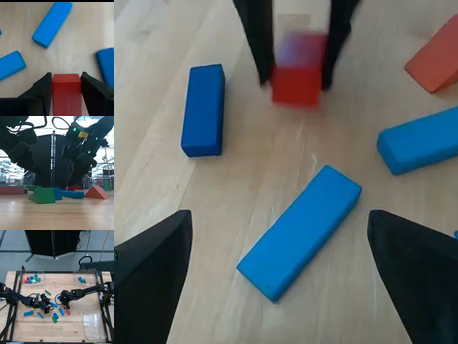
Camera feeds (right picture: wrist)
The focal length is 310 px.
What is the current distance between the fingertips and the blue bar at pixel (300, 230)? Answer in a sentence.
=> Right now, the blue bar at pixel (300, 230) is 0.054 metres from the gripper tips.
